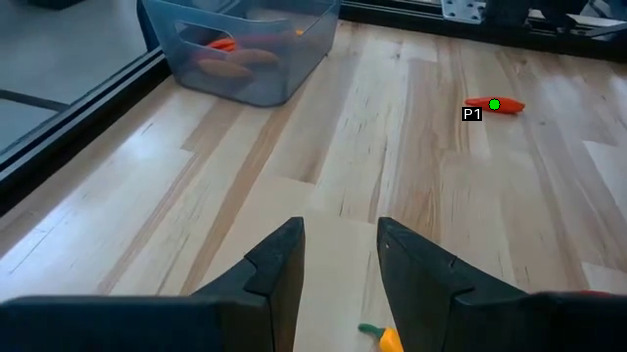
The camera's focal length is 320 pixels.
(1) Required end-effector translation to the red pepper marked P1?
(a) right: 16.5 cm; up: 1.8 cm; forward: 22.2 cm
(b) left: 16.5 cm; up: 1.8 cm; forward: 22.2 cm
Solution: a
